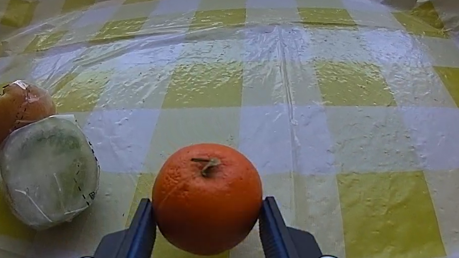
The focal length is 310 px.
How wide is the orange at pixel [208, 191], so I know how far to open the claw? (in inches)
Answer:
approx. 1.6 in
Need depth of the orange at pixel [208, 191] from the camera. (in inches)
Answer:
approx. 4.1 in
